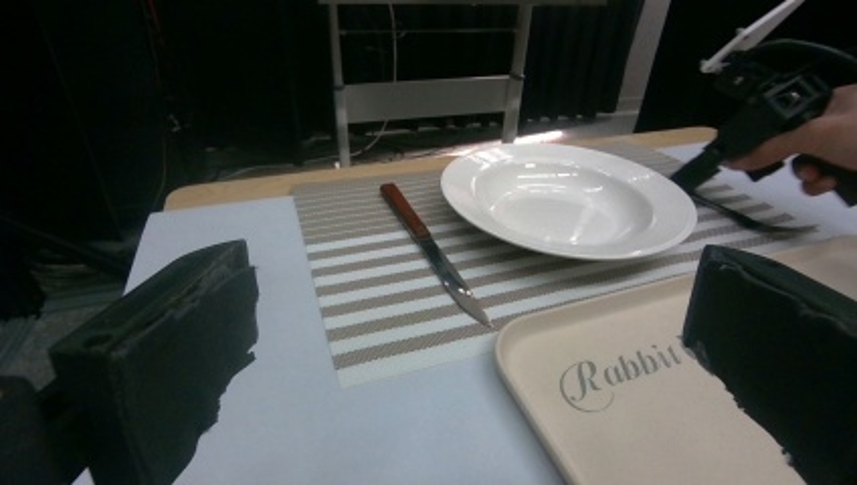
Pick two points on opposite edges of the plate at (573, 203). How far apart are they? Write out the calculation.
True size: about 20.6 cm
Edge pixels: (441, 180), (694, 222)
Size in pixels = sqrt((694 - 441)^2 + (222 - 180)^2) = 256 px
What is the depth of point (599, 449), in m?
0.216
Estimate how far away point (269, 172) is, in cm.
182.6
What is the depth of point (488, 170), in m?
0.431
